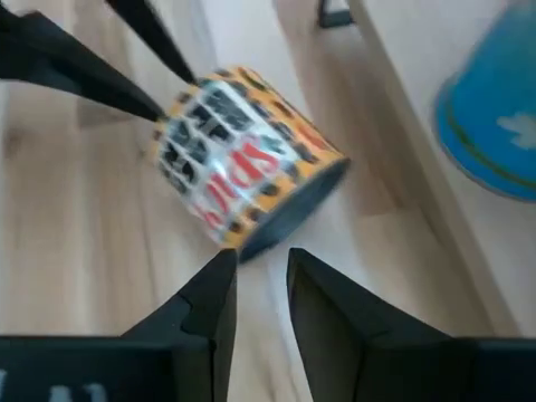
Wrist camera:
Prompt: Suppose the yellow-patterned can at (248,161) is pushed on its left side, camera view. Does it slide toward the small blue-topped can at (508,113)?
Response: Yes.

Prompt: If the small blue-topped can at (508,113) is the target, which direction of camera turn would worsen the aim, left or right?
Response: Left.

